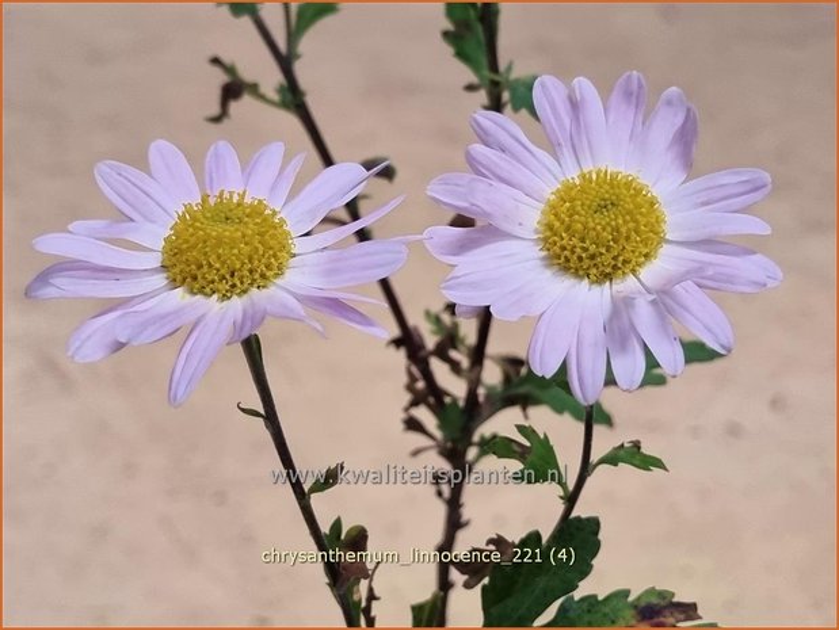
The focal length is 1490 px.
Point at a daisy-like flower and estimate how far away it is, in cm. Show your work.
Location: (213, 256)
Endpoints: (26, 289), (400, 243)
Apparent size = sqrt((400 - 26)^2 + (289 - 243)^2) = 377 px
True size ≈ 5.5 cm
Depth = focal length * true size / apparent size = 1490 * 5.5 / 377 = 21.7 cm
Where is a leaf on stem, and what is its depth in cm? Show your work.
Location: (624, 610)
Endpoints: (542, 626), (696, 607)
Apparent size = sqrt((696 - 542)^2 + (626 - 607)^2) = 155 px
True size ≈ 2.5 cm
Depth = focal length * true size / apparent size = 1490 * 2.5 / 155 = 24.0 cm
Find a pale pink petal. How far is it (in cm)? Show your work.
Location: (95, 252)
Endpoints: (34, 240), (159, 263)
Apparent size = sqrt((159 - 34)^2 + (263 - 240)^2) = 127 px
True size ≈ 1.9 cm
Depth = focal length * true size / apparent size = 1490 * 1.9 / 127 = 22.3 cm
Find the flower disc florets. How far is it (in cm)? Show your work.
Location: (227, 245)
Endpoints: (163, 255), (292, 237)
Apparent size = sqrt((292 - 163)^2 + (255 - 237)^2) = 130 px
True size ≈ 1.9 cm
Depth = focal length * true size / apparent size = 1490 * 1.9 / 130 = 21.8 cm
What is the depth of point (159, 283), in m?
0.219
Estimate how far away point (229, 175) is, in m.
0.234
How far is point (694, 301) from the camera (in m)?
0.209
